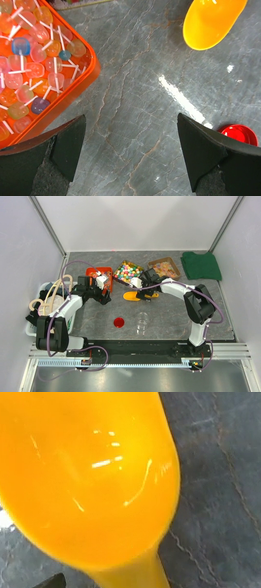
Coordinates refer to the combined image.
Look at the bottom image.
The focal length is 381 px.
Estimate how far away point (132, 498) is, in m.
0.132
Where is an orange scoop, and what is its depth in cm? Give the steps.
Position in the image: (64, 427)
Opposite edges: (20, 530), (172, 435)
Size in the image = √((172 - 20)² + (530 - 435)²) = 179 px
Actual size ≈ 5.8 cm
Distance from the camera = focal length × actual size / size in the image = 381 × 5.8 / 179 = 12.3 cm
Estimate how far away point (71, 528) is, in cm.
13.0
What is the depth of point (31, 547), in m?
0.164
